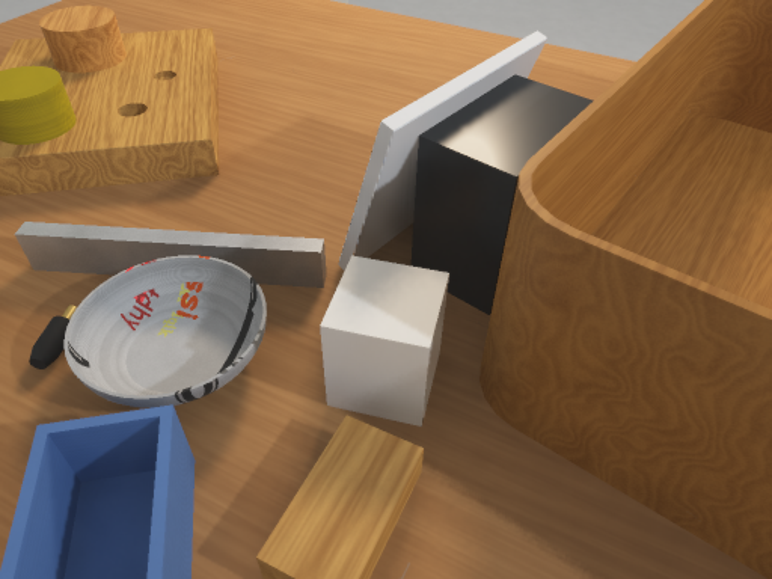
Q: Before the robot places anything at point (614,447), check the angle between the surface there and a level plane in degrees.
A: approximately 90 deg
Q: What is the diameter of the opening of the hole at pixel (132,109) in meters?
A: approximately 0.019 metres
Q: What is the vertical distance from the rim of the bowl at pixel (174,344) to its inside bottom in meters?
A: approximately 0.022 metres
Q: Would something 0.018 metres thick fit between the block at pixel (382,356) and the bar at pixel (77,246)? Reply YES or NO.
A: YES
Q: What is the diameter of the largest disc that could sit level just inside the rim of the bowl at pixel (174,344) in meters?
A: approximately 0.082 metres
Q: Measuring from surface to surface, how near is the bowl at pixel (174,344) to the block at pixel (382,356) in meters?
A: approximately 0.032 metres
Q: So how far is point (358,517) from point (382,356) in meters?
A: approximately 0.059 metres
